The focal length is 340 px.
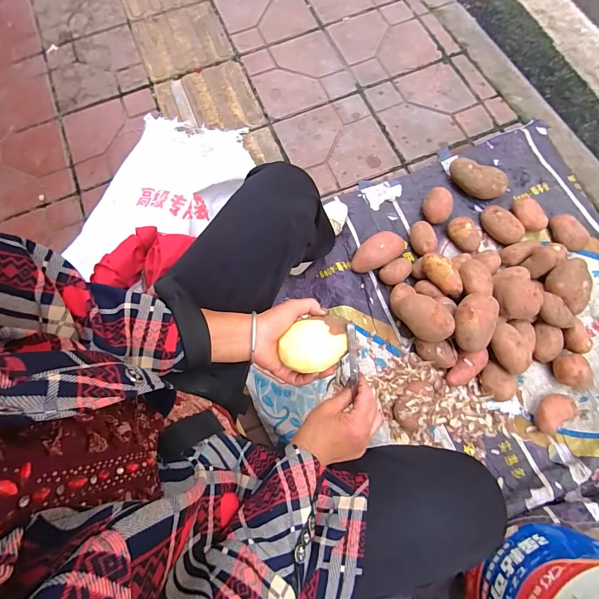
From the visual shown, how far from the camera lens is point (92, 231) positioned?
92.5cm

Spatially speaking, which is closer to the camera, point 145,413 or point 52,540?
point 52,540

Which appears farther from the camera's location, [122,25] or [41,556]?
[122,25]

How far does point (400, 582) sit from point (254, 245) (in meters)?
0.448

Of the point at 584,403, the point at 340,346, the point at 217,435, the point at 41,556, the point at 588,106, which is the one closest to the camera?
the point at 41,556

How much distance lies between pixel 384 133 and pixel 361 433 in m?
0.900

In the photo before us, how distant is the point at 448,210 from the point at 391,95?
43.7 cm

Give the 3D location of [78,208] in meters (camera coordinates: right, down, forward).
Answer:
(-0.640, -0.262, 0.982)

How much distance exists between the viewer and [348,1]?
1.144 meters

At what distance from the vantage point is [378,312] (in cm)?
84.4

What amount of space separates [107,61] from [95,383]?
1306mm

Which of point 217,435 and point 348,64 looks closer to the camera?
point 217,435

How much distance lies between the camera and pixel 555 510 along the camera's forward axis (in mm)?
655

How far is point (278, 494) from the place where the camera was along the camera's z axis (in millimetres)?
372

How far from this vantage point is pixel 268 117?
103.4 cm

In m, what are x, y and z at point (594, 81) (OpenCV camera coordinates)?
(0.928, -0.685, 1.068)

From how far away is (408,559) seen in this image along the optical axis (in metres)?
0.415

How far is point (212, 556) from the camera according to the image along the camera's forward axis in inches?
12.80

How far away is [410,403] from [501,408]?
20.6cm

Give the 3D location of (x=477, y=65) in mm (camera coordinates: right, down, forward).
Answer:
(549, -723, 1050)

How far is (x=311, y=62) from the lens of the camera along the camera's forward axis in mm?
1085

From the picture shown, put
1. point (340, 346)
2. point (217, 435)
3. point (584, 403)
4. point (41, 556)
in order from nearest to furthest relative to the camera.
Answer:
1. point (41, 556)
2. point (217, 435)
3. point (340, 346)
4. point (584, 403)

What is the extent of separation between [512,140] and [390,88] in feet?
1.266
